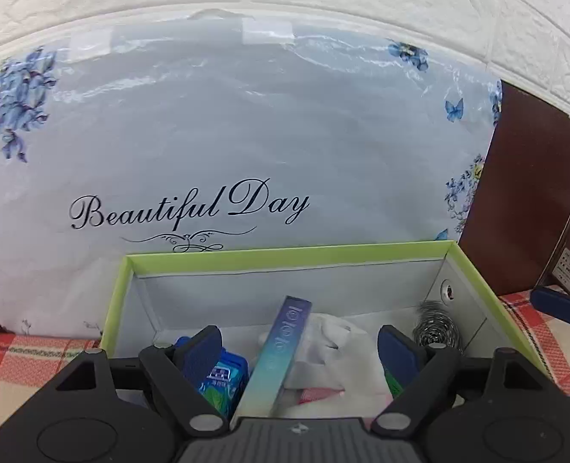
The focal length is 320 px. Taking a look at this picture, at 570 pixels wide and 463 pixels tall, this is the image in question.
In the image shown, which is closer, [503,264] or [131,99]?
[131,99]

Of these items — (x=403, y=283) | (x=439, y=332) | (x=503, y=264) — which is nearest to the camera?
(x=439, y=332)

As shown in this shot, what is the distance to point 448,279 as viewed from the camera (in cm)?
26.2

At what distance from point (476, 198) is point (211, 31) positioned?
0.821ft

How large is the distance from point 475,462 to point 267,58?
19.6 centimetres

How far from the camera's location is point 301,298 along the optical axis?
10.35 inches

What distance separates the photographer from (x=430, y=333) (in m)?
0.234

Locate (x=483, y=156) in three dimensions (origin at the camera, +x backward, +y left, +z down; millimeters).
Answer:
(-226, -166, -66)

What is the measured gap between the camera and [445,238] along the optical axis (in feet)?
0.868

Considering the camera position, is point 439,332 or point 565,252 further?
point 565,252

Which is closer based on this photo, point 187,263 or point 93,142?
point 93,142

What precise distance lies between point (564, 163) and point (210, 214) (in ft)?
1.205

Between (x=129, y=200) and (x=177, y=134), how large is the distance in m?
0.056

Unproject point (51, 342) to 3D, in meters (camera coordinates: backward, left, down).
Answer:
(-0.242, 0.238, 0.106)

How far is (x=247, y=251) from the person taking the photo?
232 millimetres

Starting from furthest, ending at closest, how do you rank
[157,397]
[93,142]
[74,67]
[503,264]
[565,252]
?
[565,252]
[503,264]
[93,142]
[74,67]
[157,397]

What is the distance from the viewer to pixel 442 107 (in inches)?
7.75

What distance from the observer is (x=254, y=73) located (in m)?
0.169

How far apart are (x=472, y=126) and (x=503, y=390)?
0.702 ft

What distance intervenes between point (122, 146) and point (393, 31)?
7.76 inches

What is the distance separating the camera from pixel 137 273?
22.5 cm

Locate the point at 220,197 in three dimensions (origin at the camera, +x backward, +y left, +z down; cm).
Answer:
(-20.8, 4.3, -2.3)

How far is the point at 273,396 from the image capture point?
181 mm
